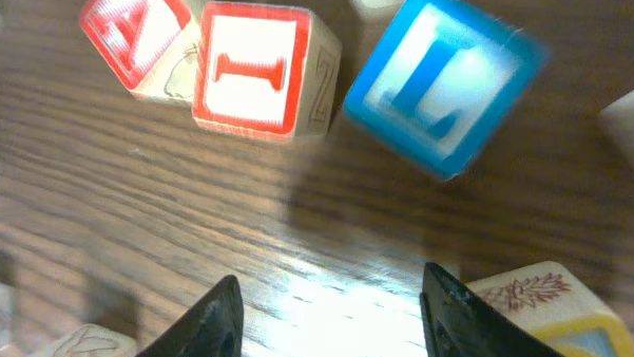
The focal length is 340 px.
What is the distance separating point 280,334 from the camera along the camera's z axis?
0.12 metres

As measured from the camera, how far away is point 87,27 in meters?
0.10

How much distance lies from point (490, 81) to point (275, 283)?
0.09 metres

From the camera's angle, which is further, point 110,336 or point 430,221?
point 110,336

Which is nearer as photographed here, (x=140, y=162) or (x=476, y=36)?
(x=476, y=36)

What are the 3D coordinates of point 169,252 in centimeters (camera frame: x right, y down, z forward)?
(-5.8, 2.9, 13.6)

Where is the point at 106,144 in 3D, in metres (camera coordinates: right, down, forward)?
(-0.086, -0.014, 0.140)

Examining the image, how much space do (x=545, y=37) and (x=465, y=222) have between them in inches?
2.15

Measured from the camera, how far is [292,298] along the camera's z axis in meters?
0.12

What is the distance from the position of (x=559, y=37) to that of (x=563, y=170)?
0.116 feet

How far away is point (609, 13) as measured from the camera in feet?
0.28

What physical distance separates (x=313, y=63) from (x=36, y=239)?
0.16m

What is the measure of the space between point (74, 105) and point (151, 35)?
7.7cm

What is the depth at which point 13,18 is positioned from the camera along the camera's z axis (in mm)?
148

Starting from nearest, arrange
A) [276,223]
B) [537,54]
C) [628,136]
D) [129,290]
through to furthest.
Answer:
[537,54] → [628,136] → [276,223] → [129,290]

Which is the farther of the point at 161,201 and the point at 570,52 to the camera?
the point at 161,201

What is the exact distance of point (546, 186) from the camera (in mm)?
93

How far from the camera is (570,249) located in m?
0.09

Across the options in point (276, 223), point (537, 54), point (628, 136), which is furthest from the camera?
point (276, 223)

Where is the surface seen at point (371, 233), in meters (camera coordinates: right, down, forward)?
(0.018, 0.018, 0.110)

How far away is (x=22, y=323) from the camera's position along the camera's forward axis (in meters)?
0.17

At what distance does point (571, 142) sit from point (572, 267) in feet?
0.11

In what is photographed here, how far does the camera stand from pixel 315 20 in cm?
8.0
